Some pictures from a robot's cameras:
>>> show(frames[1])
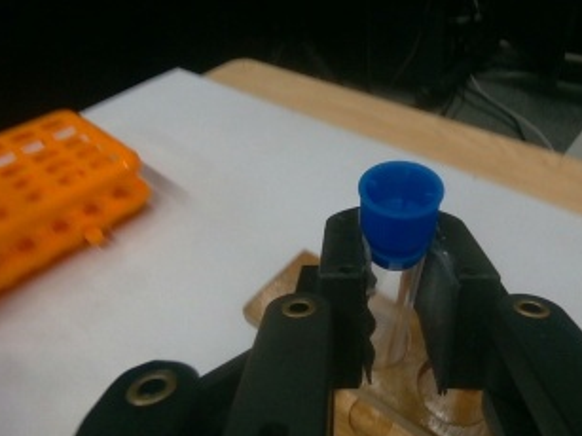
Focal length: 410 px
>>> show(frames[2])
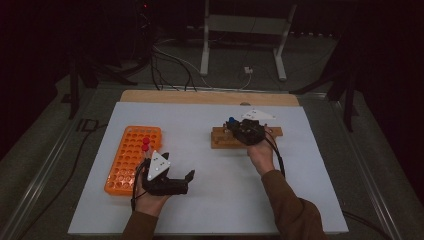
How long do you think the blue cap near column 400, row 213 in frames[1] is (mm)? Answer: about 21mm
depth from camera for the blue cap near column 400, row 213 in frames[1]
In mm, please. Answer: about 70mm
